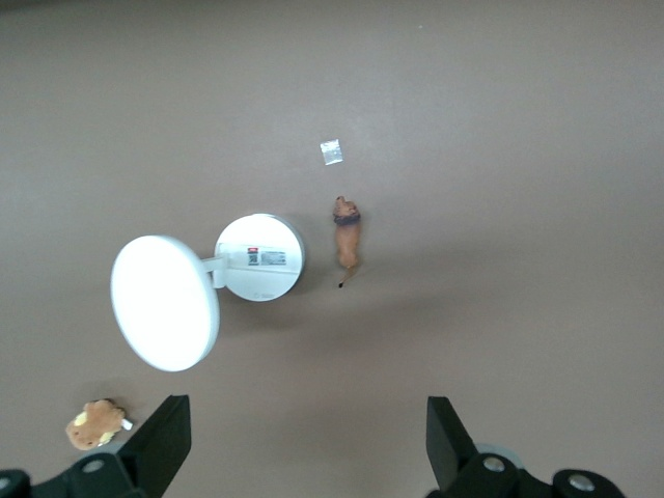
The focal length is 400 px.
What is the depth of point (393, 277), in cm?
56.4
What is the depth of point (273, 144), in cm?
54.2
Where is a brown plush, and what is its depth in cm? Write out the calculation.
Location: (97, 423)
Opposite edges: (82, 411), (111, 439)
Apparent span = sqrt((111 - 82)^2 + (439 - 411)^2) = 40 px
Real span ≈ 6.1 cm
Depth = focal length * real span / apparent span = 400 * 6.1 / 40 = 61.0 cm
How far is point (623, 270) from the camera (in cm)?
54.6
